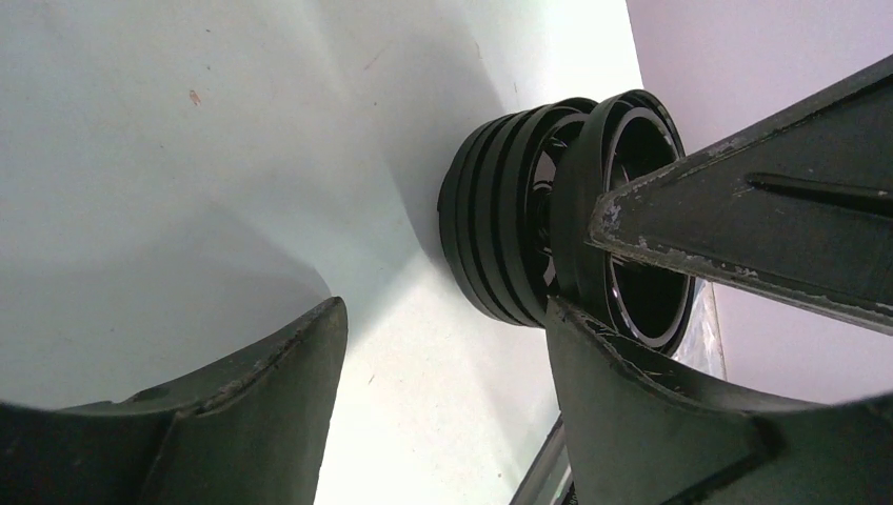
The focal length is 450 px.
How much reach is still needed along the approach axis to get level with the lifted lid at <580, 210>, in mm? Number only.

8

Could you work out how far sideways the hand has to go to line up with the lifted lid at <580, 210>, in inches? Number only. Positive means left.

-1.5

